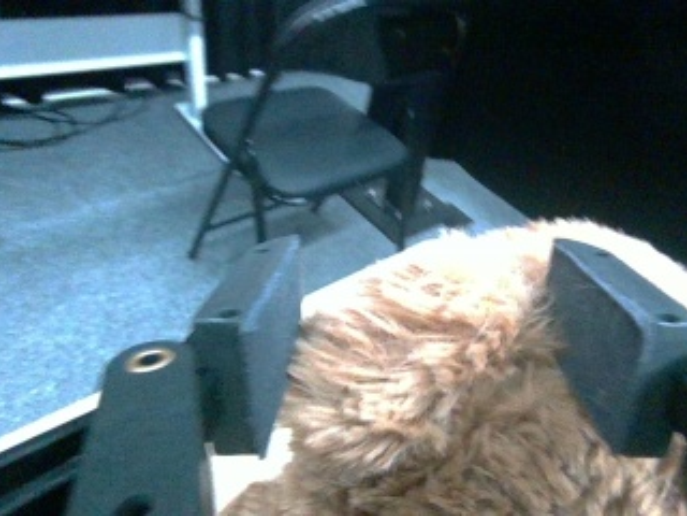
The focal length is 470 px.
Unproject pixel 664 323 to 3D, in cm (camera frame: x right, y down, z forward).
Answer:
(4.8, 1.0, 6.5)

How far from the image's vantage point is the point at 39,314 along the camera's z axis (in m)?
1.105

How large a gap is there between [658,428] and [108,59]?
1723 mm

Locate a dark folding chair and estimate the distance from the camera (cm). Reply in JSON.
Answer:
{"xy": [303, 138], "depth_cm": 99.3}

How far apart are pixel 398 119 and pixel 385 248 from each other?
0.435 metres

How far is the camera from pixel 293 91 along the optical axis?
3.761ft

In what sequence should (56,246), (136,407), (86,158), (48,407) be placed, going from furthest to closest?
1. (86,158)
2. (56,246)
3. (48,407)
4. (136,407)

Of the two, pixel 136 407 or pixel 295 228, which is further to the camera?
pixel 295 228

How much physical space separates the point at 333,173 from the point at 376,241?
0.546 meters

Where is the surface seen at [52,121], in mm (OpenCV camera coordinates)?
(-982, -463, 1649)

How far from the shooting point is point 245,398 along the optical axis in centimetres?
7.5

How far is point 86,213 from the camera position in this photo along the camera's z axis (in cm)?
136.0

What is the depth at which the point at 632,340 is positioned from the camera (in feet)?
0.225

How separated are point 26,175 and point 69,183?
12.3 centimetres

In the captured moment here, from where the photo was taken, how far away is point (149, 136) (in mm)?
1673

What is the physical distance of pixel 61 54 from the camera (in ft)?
4.585

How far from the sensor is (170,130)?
1.722m
